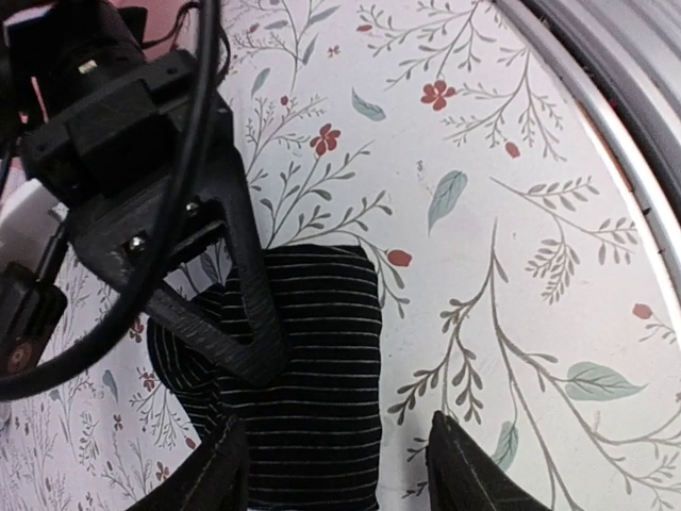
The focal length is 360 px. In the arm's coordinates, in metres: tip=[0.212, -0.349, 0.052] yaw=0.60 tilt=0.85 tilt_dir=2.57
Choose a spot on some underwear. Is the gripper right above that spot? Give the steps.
Underwear: at (313, 423)
Where the gripper would land: (378, 417)
Gap right in the image: about -0.016 m
Gap up in the image: about -0.001 m
Image right, in the arm's axes = (cos(yaw), sin(yaw)) = (cos(0.60), sin(0.60)) = (0.825, 0.565)
Image up, in the arm's axes = (-sin(yaw), cos(yaw)) = (-0.565, 0.825)
Move = gap right * image right + gap up * image up = -0.016 * (0.825, 0.565) + (-0.001) * (-0.565, 0.825) = (-0.013, -0.010) m
New position = tip + move = (0.212, -0.349) + (-0.013, -0.010) = (0.199, -0.359) m
Length of the move = sqrt((-0.013)^2 + (-0.010)^2) = 0.016 m
Lined up (within 0.02 m)? 0.016 < 0.02, so yes
